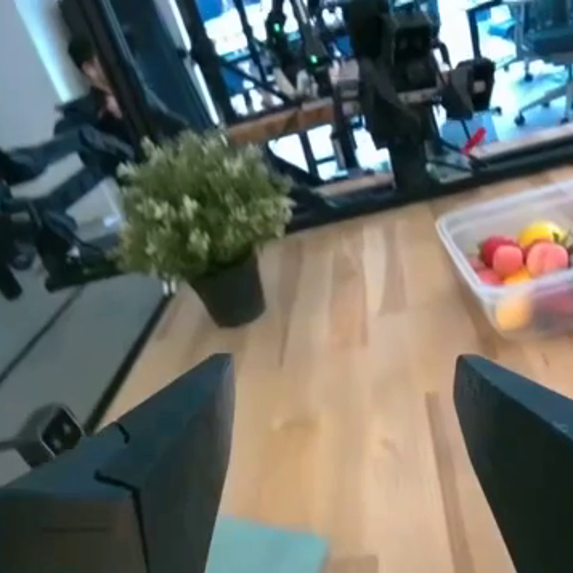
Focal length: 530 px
**The tupperware seen at (565, 254), left or right of the fingertips, and how much, in millimeters? Answer in JSON. Use signs: + is right.**
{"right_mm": 206}

**If the end effector travels 800 millimetres straight along where it's pointed, does it stop short of the tupperware seen at (565, 254)? Answer in JSON.**
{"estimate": false}

